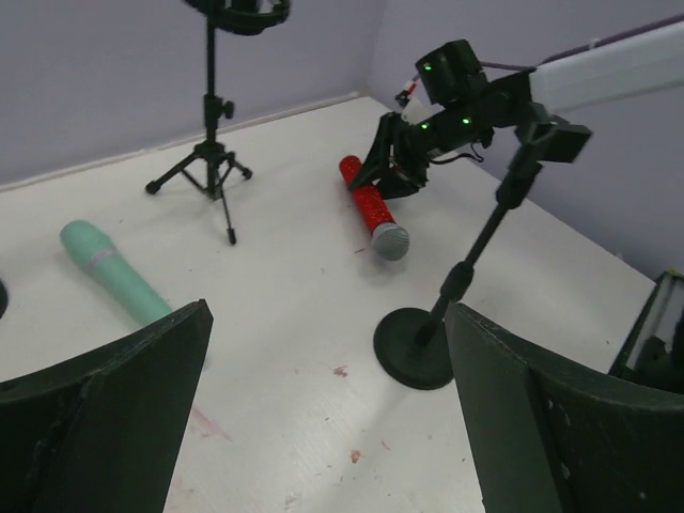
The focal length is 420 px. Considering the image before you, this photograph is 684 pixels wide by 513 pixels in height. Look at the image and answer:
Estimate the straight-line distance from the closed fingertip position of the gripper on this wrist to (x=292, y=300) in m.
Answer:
0.39

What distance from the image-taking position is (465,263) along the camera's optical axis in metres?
0.41

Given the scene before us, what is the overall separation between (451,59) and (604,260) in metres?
0.47

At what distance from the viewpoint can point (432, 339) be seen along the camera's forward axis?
51.7cm

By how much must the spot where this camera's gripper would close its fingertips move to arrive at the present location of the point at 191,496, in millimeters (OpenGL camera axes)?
(-126, -185, -210)

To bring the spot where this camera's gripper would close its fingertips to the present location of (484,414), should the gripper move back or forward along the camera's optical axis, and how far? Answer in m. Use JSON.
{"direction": "back", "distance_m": 0.040}

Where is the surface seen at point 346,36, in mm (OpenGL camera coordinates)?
(4, 472, -873)

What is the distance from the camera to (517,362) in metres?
0.09

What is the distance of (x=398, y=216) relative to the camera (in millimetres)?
696

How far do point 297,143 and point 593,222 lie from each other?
59.0 centimetres

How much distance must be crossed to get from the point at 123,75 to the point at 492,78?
65.4 cm

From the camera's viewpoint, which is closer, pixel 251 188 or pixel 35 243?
pixel 35 243

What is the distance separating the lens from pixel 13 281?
461mm

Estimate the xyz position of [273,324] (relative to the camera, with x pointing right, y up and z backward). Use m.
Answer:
(-0.085, -0.075, -0.498)

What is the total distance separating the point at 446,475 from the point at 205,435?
24.2cm

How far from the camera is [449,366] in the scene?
498 millimetres

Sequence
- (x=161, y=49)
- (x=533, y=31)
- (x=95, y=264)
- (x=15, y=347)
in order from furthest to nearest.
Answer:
(x=533, y=31) > (x=161, y=49) > (x=95, y=264) > (x=15, y=347)

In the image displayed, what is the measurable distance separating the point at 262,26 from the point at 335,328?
33.0cm

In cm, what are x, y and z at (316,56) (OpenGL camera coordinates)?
(-5.7, 41.6, -84.3)

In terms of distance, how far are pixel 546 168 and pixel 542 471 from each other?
2.810ft

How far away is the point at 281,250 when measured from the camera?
58.3cm

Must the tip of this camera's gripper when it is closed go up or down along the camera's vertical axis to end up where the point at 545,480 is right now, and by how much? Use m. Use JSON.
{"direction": "down", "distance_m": 0.022}

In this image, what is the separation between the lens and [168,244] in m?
0.55

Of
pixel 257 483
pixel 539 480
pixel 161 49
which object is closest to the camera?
pixel 539 480

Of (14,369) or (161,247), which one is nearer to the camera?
(14,369)

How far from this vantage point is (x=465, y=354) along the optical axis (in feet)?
0.42

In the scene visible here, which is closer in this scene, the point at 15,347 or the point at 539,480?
the point at 539,480
